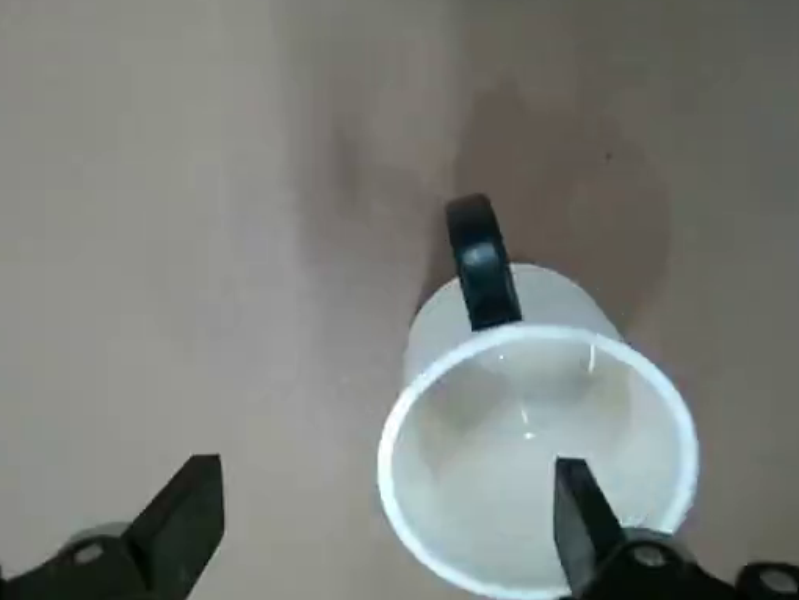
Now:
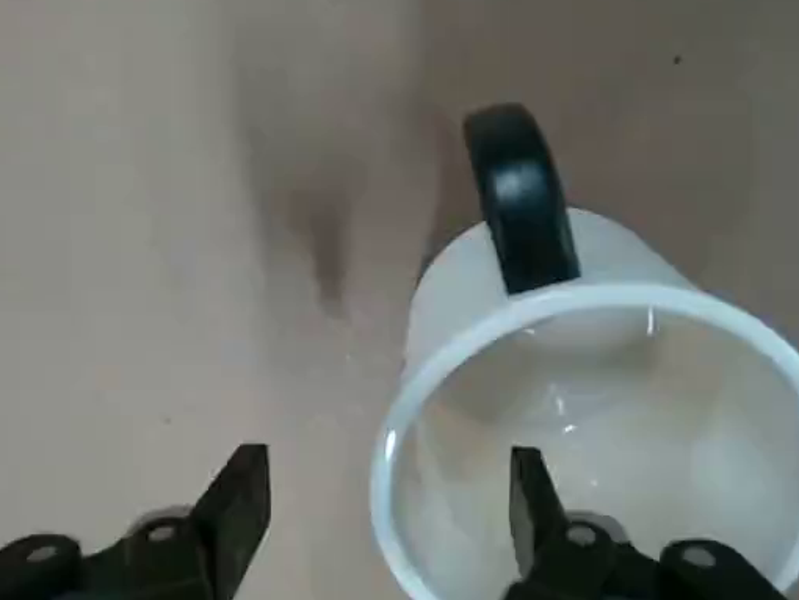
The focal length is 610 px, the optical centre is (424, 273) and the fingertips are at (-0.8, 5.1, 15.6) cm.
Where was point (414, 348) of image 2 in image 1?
[408, 367]
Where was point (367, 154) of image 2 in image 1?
[380, 219]
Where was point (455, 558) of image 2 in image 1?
[445, 528]
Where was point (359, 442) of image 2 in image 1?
[365, 436]
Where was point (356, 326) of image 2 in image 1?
[367, 347]
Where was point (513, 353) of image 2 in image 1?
[488, 373]
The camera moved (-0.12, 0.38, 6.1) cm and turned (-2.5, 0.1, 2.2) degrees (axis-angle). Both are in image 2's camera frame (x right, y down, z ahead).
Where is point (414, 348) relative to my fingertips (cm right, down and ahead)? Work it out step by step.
Same point in image 1: (408, 367)
Lens distortion: small, but the shift is too small to rely on once the turn is undone
Estimated depth ~ 14.1 cm
Right of the camera = (x - centre x) * depth / focal length = (414 - 424) * 14.1 / 610 = -0.2 cm
Down from the camera = (y - centre y) * depth / focal length = (348 - 273) * 14.1 / 610 = 1.7 cm
From the fingertips = (right, down, depth) - fingertips = (-0.2, 1.7, 14.1) - (-0.8, 5.1, 15.6) = (0.6, -3.4, -1.5) cm
Between the fingers? no
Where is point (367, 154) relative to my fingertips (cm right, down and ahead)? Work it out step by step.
Same point in image 1: (380, 219)
Lens distortion: small
With the camera's turn undone = (380, 219) rotated by (2.5, -0.1, -2.2) degrees = (376, 194)
Parallax in y = 194 - 154 = 40 px
Pixels from centre = 194 - 273 = -79 px
Depth = (focal length * move down - pixels from centre * move ahead) / parallax = (610 * 0.38 - (-79) * 6.1) / 40 = (231.8 - (-481.9)) / 40 = 713.7 / 40 = 17.8 cm
Right of the camera = (x - centre x) * depth / focal length = (367 - 424) * 17.8 / 610 = -1.7 cm
Down from the camera = (y - centre y) * depth / focal length = (154 - 273) * 17.8 / 610 = -3.5 cm
From the fingertips = (right, down, depth) - fingertips = (-1.7, -3.5, 17.8) - (-0.8, 5.1, 15.6) = (-0.9, -8.6, 2.2) cm
Between the fingers? no
